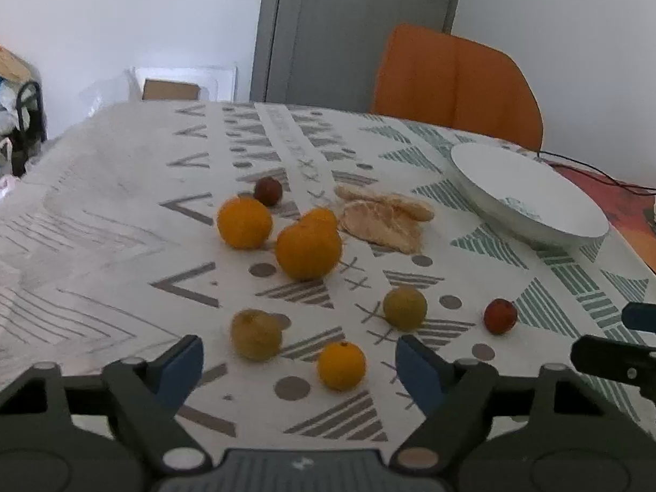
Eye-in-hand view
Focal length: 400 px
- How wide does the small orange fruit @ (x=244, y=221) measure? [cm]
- Something like 3.8 centimetres.
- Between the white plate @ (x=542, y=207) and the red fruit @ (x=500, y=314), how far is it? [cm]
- 25.8 centimetres
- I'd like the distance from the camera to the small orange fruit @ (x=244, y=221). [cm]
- I'd estimate 26.8 centimetres.
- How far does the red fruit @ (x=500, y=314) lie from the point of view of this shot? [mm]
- Maybe 245 millimetres.
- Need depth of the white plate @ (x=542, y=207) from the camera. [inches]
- 16.7 inches from the camera.
